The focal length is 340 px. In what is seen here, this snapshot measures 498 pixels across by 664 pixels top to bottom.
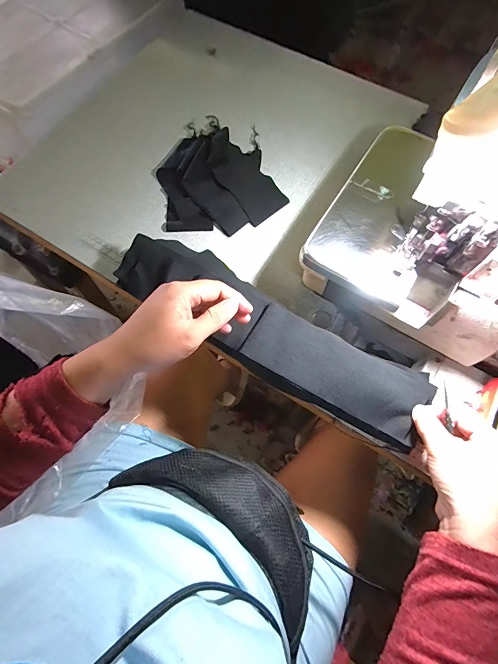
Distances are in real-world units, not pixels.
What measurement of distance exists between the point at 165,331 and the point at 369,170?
286 millimetres

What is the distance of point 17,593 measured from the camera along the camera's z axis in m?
0.182

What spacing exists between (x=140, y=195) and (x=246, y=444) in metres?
0.837

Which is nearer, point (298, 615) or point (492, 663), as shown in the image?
point (492, 663)

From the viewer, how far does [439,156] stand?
262 millimetres

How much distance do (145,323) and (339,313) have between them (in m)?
0.255

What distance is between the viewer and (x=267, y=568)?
36.1cm

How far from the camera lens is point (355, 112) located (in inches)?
21.46

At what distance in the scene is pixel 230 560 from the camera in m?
0.312

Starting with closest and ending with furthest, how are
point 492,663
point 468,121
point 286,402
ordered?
1. point 468,121
2. point 492,663
3. point 286,402

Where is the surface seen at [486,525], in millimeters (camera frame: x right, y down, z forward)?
(172, 140, 248)

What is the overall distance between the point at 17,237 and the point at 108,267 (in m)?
0.464

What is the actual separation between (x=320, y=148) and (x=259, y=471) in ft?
1.601

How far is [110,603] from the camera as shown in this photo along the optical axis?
20.2cm

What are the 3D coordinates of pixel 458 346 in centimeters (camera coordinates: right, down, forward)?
(23.1, 1.6, 37.7)

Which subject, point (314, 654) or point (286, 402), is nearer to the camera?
point (314, 654)

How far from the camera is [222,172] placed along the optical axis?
18.85 inches

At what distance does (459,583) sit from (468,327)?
8.65 inches

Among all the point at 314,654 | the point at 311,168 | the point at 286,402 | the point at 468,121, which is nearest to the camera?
the point at 468,121

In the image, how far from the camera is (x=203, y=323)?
29.6 cm

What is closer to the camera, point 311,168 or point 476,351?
point 476,351

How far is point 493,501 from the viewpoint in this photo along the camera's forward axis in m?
0.258

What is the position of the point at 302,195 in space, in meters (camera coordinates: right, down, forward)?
(0.078, -0.200, 0.504)
